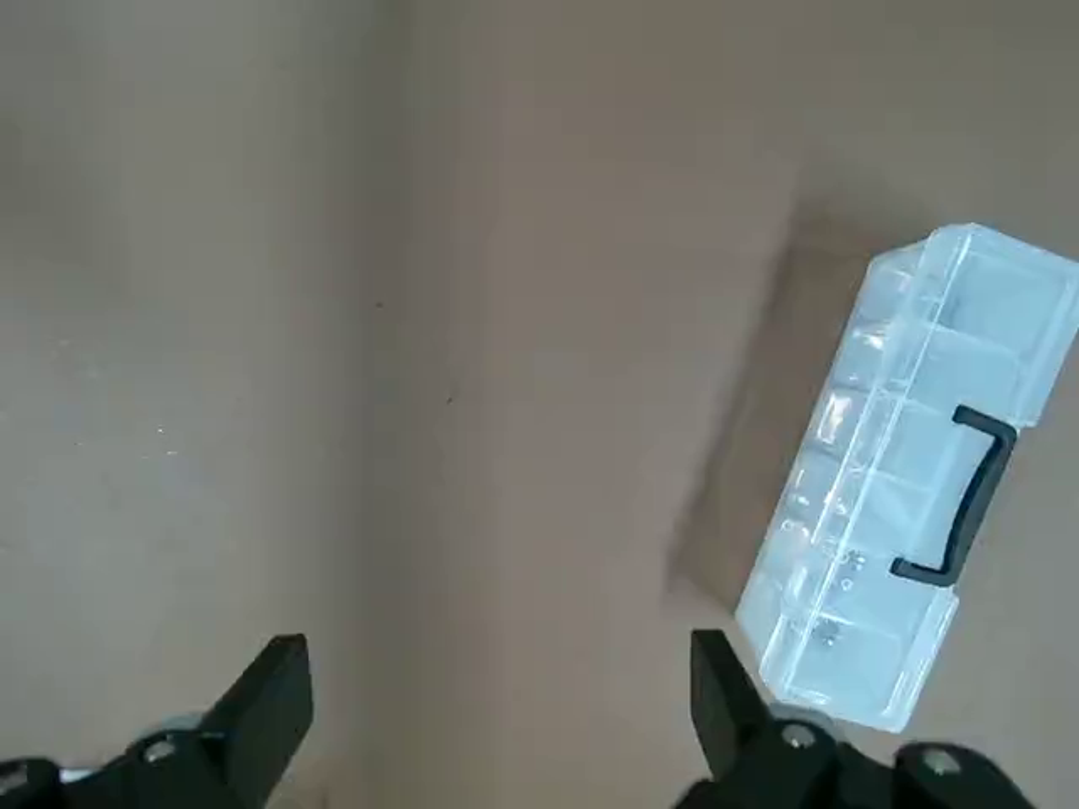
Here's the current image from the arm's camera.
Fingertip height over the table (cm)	41.6
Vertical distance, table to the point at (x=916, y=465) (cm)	9.3
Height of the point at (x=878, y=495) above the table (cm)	8.7
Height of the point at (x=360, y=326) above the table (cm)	0.0
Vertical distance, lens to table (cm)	56.4
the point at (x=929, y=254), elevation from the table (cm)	9.3
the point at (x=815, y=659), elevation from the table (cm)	9.3
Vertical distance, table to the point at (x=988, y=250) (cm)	9.3
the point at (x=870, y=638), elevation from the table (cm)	8.7
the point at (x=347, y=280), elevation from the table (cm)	0.0
